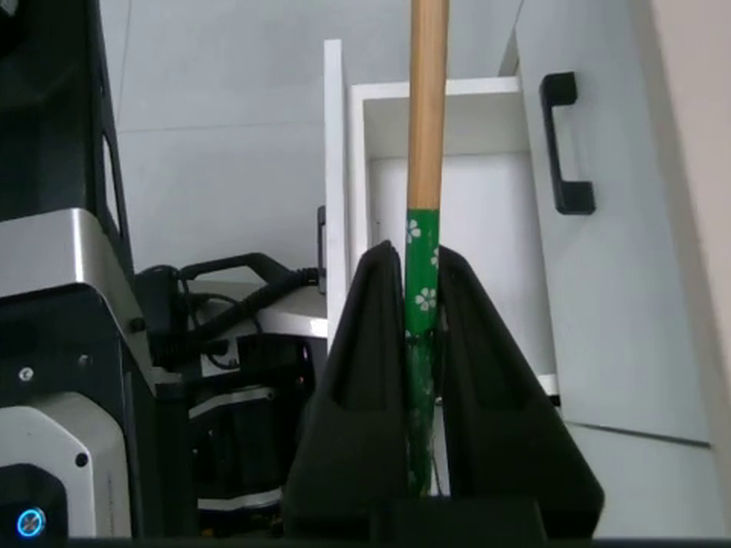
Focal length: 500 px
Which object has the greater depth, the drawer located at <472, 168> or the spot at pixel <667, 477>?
The drawer located at <472, 168>
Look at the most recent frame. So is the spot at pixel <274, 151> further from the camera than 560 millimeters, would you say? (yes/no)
Yes
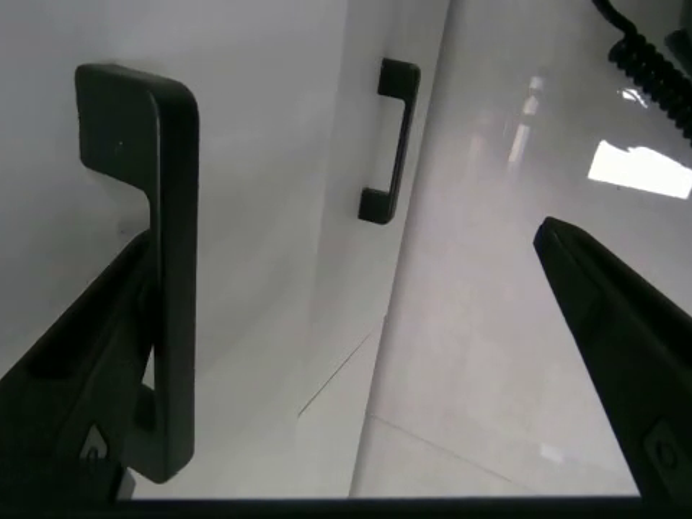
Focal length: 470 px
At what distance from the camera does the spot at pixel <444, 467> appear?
589 millimeters
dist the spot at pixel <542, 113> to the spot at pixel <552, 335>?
218 millimeters
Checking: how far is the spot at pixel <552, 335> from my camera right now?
485 millimeters
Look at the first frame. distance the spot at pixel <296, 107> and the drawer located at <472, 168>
651 millimeters
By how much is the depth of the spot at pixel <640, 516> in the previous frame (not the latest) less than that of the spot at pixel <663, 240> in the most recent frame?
164 millimeters
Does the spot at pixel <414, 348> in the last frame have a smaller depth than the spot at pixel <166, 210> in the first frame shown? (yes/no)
Yes
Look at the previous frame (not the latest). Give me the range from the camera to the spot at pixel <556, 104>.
338 millimeters
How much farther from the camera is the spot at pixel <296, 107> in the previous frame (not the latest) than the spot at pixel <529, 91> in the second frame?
729 millimeters
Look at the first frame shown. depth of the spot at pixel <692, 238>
181 millimeters
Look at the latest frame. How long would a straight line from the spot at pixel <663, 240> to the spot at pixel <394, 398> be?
328 millimeters
